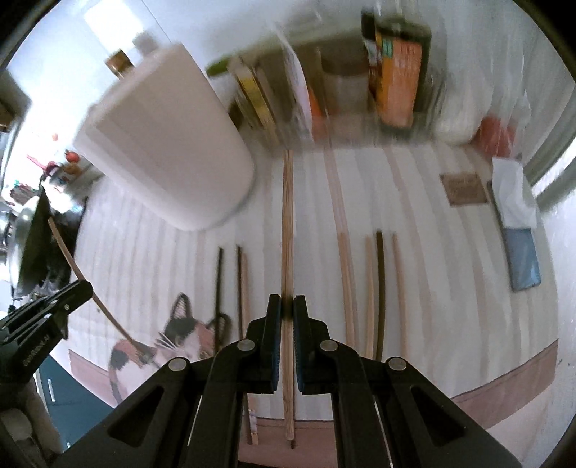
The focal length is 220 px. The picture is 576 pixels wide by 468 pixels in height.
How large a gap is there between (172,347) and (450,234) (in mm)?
345

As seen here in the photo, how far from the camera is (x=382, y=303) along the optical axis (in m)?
0.191

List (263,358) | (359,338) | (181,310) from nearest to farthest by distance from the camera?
(263,358) → (359,338) → (181,310)

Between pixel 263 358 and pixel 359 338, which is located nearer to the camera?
pixel 263 358

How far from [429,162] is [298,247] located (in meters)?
0.198

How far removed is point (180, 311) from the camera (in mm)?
233

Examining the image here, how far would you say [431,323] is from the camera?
6.79 inches

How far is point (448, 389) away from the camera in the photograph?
0.143 meters

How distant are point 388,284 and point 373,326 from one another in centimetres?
4.2

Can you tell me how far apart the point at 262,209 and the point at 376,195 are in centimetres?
12.9

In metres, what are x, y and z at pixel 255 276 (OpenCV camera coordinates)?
(-0.033, 0.035, 0.227)

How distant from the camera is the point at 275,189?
0.837 feet

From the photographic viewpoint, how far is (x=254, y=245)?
23.8 centimetres

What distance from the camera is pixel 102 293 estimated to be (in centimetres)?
27.5

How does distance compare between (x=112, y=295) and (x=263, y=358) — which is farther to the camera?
(x=112, y=295)

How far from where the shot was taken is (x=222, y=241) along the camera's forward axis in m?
0.248

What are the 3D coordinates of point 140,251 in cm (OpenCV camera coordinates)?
(-21.9, 1.3, 27.7)

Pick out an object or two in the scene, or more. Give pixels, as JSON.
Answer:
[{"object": "tissue pack", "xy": [515, 202]}, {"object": "white holder", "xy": [166, 151]}]
